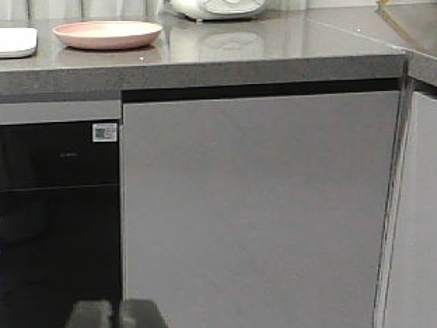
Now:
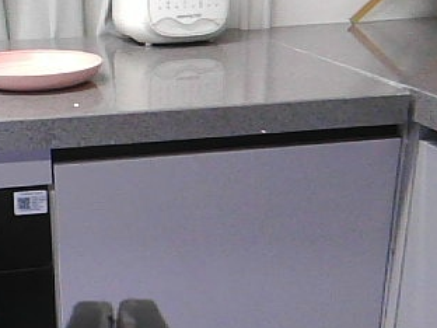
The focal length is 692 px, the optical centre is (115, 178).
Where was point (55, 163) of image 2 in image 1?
[124, 102]
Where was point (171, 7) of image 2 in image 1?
out of view
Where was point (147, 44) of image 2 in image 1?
[199, 20]
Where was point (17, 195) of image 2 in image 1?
[95, 126]
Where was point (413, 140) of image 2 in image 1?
[409, 92]
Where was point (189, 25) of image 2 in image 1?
[234, 4]
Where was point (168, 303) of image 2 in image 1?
[210, 218]
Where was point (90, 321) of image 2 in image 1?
on the gripper
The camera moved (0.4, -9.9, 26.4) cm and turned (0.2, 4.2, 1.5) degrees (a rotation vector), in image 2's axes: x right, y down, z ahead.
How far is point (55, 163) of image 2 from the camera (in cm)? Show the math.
Same point in image 1: (124, 102)
Lens distortion: small
Without the rotation = (124, 102) rotated by (-0.2, -4.2, -1.5) degrees = (71, 105)
Parallax in y = 105 − 163 = -58 px
Pixels from centre = 105 − 178 = -73 px
Depth = (focal length × move down − pixels from centre × move ahead) ÷ parallax = (692 × (-9.9) − (-73) × 26.4) ÷ (-58) = (-6850.8 − (-1927.2)) ÷ (-58) = -4923.6 ÷ (-58) = 84.9 cm
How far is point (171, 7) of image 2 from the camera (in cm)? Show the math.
Same point in image 1: out of view, so can't triangulate
Depth by eye ≈ 121.5 cm
